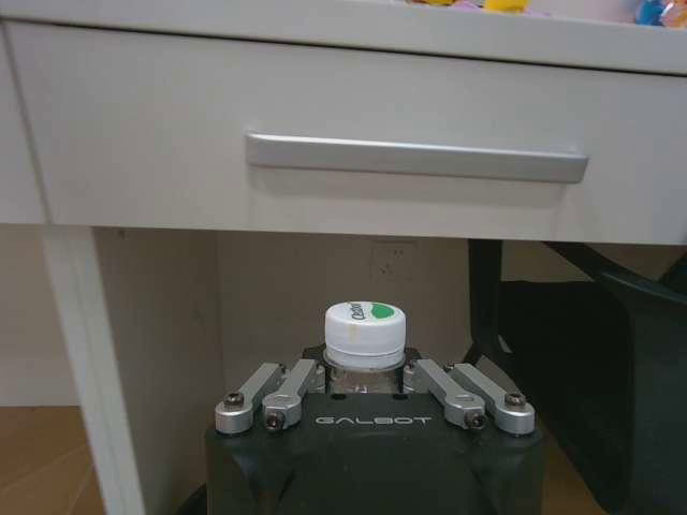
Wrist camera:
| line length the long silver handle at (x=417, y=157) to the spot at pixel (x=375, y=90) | 48 mm. |
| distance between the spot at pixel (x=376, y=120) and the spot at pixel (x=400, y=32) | 51 mm. |
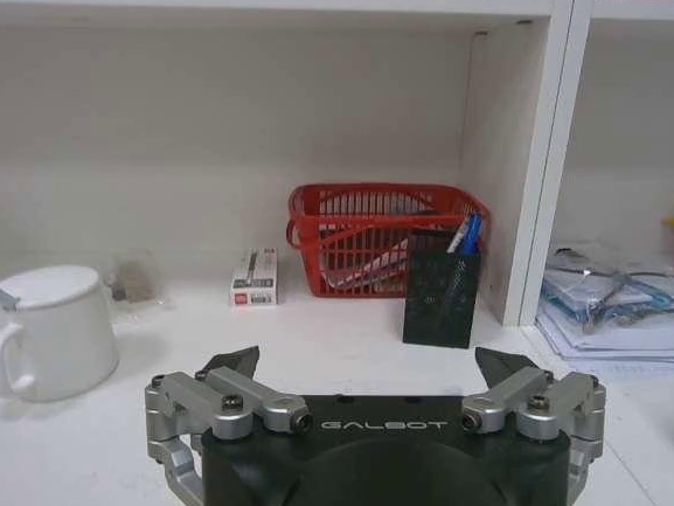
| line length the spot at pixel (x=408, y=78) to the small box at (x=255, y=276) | 353 mm. |
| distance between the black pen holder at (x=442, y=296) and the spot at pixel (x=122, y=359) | 331 mm. |
